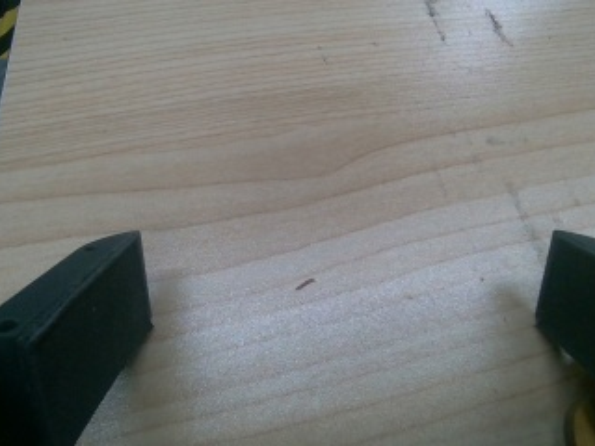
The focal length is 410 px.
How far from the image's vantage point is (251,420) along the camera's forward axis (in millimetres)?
88

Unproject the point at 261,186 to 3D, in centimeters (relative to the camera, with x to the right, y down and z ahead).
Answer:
(-1.0, -1.0, 11.5)

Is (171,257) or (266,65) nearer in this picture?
(171,257)

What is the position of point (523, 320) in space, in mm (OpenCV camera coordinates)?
(55, 24, 96)

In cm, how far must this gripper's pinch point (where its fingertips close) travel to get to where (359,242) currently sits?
1.0

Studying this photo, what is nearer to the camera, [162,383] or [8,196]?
[162,383]

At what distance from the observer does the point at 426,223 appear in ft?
0.356

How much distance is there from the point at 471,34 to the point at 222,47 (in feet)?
0.287

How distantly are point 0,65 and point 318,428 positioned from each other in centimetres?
131.1

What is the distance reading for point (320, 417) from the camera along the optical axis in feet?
0.289

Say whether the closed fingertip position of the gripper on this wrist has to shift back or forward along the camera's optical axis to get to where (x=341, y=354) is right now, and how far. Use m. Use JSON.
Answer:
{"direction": "back", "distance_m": 0.020}

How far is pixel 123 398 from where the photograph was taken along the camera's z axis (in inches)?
3.56

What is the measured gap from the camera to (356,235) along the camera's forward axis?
10.7 centimetres

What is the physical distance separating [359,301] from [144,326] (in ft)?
0.166

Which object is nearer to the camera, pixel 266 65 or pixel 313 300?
pixel 313 300

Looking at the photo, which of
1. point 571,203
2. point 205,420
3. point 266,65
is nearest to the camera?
point 205,420

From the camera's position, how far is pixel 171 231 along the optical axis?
0.357 feet

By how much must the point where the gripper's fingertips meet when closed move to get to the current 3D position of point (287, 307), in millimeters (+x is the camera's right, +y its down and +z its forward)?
(-13, 13, -14)

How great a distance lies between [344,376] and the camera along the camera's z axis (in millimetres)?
92

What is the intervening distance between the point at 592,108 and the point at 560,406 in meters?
0.092

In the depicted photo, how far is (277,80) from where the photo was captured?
0.132 m

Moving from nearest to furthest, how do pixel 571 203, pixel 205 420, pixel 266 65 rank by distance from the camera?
pixel 205 420 < pixel 571 203 < pixel 266 65

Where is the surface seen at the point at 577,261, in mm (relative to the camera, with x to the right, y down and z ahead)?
(53, 7, 75)

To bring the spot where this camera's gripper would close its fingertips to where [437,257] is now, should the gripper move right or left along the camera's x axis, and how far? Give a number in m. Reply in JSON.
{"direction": "right", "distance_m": 0.026}

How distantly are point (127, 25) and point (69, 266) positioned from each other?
0.365ft

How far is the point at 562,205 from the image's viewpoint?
0.110 metres
